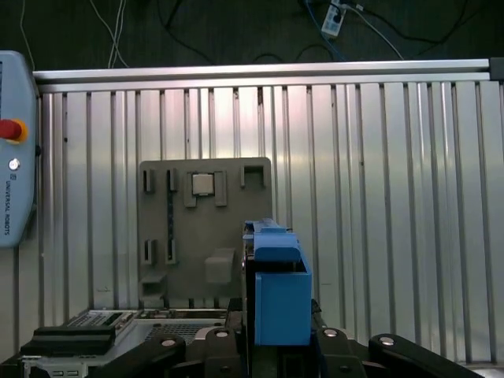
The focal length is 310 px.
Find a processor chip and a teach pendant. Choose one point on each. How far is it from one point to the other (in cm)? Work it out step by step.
Processor chip: pixel (202, 183), depth ≈ 48.4 cm
Teach pendant: pixel (12, 149), depth ≈ 46.2 cm
Offset in the image plane ≈ 28.6 cm
Depth offset = 48.4 - 46.2 = 2.2 cm
Straight-line distance = √(offset in the image plane² + depth offset²) = √(28.6² + 2.2²) = 28.7 cm
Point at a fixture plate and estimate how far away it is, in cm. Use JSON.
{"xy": [205, 228], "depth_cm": 49.0}
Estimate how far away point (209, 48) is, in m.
1.358
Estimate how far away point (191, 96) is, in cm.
50.9
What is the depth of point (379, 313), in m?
0.496
